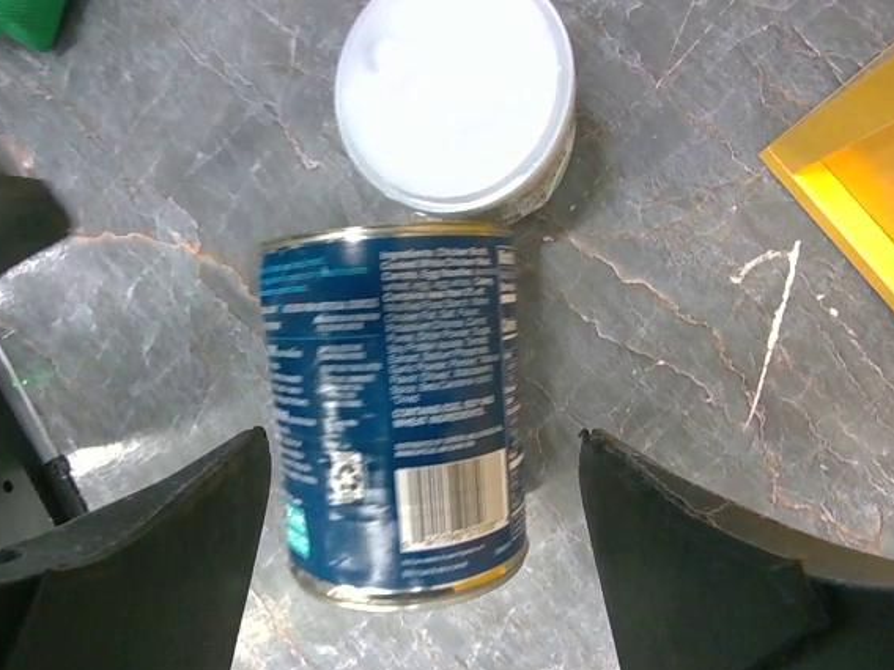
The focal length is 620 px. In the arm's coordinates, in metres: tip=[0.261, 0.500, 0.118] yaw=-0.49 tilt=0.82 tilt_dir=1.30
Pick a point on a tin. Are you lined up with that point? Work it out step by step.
Tin: at (392, 414)
Going straight down, the gripper lands at: (441, 431)
Offset right in the image ~ -0.013 m
Offset up in the image ~ 0.005 m
Image right, in the arm's axes = (cos(yaw), sin(yaw)) = (cos(-0.49), sin(-0.49)) = (0.882, -0.471)
Image up, in the arm's axes = (-sin(yaw), cos(yaw)) = (0.471, 0.882)
Move = offset right * image right + offset up * image up = -0.013 * (0.882, -0.471) + 0.005 * (0.471, 0.882) = (-0.009, 0.011) m
Target = tip + move = (0.261, 0.500) + (-0.009, 0.011) = (0.252, 0.511) m
Length of the move = sqrt((-0.009)**2 + 0.011**2) = 0.014 m
Lined up (within 0.02 m)? 0.014 < 0.02, so yes
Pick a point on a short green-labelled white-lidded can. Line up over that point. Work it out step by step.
Short green-labelled white-lidded can: at (457, 104)
Going straight down, the gripper lands at: (441, 431)
Offset right in the image ~ 0.003 m
Offset up in the image ~ 0.090 m
Image right, in the arm's axes = (cos(yaw), sin(yaw)) = (cos(-0.49), sin(-0.49)) = (0.882, -0.471)
Image up, in the arm's axes = (-sin(yaw), cos(yaw)) = (0.471, 0.882)
Move = offset right * image right + offset up * image up = 0.003 * (0.882, -0.471) + 0.090 * (0.471, 0.882) = (0.045, 0.078) m
Target = tip + move = (0.261, 0.500) + (0.045, 0.078) = (0.306, 0.578) m
Length of the move = sqrt(0.045**2 + 0.078**2) = 0.090 m
Lined up to begin with (within 0.02 m)? 0.090 >= 0.02, so no
